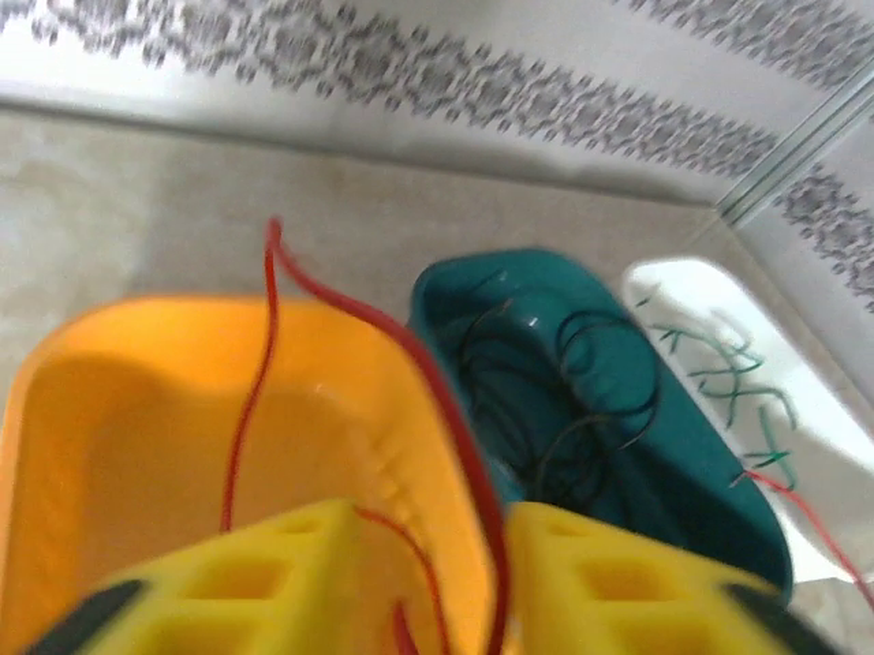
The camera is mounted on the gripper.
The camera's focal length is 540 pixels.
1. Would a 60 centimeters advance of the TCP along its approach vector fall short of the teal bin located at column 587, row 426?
no
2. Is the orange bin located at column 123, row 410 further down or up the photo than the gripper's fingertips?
up
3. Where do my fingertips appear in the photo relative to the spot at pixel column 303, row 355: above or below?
below
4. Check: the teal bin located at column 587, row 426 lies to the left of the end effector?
no
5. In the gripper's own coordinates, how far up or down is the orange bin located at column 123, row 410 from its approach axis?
6.8 centimeters down
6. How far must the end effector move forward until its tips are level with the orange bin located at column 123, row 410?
about 13.4 centimeters
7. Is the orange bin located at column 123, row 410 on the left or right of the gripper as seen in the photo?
left
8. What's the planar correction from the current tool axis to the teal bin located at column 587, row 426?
10.8 centimeters right; 14.9 centimeters down
